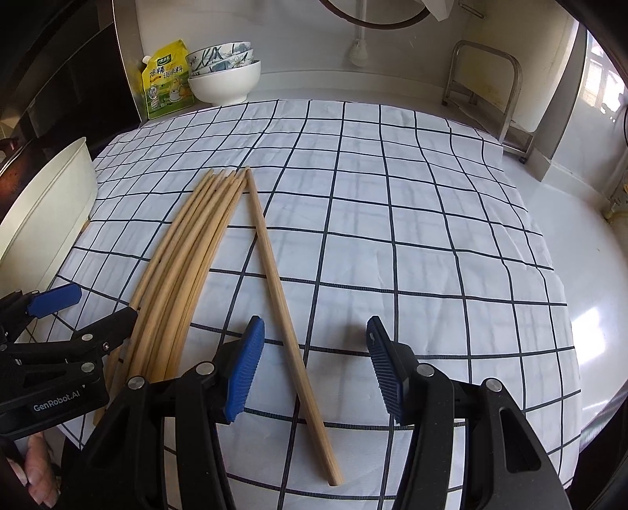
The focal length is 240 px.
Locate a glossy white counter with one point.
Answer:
(588,274)

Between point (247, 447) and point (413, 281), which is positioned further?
point (413, 281)

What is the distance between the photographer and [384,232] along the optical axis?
0.531ft

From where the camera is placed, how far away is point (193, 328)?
124 mm

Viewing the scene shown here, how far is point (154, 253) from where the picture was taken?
0.493ft

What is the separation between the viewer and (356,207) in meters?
0.18

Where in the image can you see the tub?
(51,212)

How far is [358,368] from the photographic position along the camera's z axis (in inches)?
4.42

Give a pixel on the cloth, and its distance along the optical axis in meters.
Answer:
[392,196], 0.184 meters

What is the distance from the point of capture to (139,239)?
164 mm

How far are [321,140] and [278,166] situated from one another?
68mm

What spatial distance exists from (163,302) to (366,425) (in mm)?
131

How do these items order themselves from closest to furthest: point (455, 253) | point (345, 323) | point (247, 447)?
point (247, 447) < point (345, 323) < point (455, 253)

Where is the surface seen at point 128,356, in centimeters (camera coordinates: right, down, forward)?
(-11.2, 5.3, 10.5)

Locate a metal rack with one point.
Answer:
(486, 86)

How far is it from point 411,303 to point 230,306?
10.5cm

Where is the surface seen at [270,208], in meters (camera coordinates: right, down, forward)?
(-0.034, -0.044, 0.176)

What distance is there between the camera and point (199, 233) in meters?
0.16

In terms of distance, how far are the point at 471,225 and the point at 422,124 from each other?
0.549 feet

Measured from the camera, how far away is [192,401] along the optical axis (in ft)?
0.19

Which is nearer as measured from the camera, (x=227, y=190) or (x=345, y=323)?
(x=345, y=323)
